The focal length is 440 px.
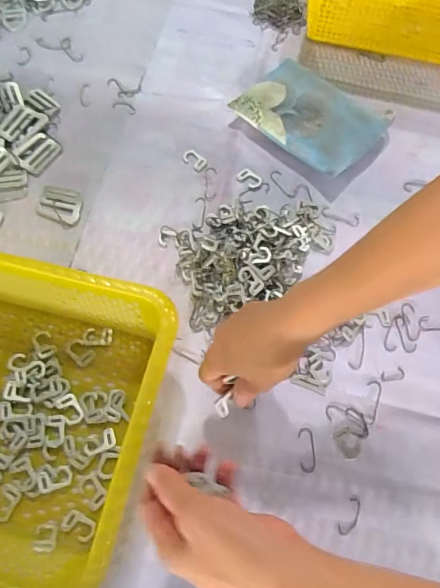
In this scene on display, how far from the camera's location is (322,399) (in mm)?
446

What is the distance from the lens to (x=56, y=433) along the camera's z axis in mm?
430

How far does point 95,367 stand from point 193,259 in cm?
15.5

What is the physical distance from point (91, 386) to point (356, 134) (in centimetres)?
41.9

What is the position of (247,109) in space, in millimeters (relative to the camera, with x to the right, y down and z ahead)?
(34, -227, 539)

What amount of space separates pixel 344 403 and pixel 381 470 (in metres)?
0.07

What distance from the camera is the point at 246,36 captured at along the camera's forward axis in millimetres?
616

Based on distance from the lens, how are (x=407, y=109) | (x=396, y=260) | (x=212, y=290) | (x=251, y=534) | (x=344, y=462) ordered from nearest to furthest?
(x=251, y=534) < (x=396, y=260) < (x=344, y=462) < (x=212, y=290) < (x=407, y=109)

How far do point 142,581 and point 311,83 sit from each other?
0.57m

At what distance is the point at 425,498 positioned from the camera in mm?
413

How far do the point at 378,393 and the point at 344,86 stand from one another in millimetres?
398

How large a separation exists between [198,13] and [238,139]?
0.750ft

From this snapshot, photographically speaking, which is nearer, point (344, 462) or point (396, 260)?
point (396, 260)

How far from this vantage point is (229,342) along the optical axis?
0.35 meters

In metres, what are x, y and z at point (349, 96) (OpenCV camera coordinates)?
(0.168, -0.256, 0.566)

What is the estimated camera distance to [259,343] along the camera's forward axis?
0.33 meters

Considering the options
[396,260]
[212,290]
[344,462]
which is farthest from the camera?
[212,290]

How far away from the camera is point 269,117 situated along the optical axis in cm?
53.0

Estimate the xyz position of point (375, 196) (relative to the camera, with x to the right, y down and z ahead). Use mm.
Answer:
(188, -117, 528)

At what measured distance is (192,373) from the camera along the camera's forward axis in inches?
17.97

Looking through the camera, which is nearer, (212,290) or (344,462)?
(344,462)

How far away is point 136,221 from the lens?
1.683ft

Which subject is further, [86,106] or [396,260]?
[86,106]
